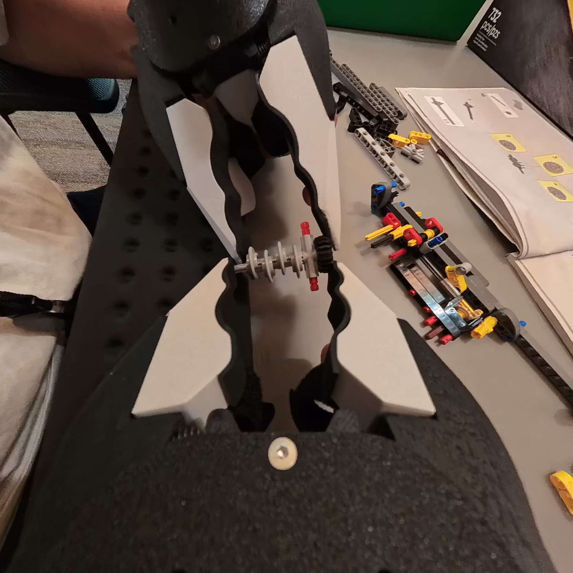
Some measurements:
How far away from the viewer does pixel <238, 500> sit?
43 mm

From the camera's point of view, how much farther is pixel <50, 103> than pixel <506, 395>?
98 mm

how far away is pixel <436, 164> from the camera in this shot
265 mm

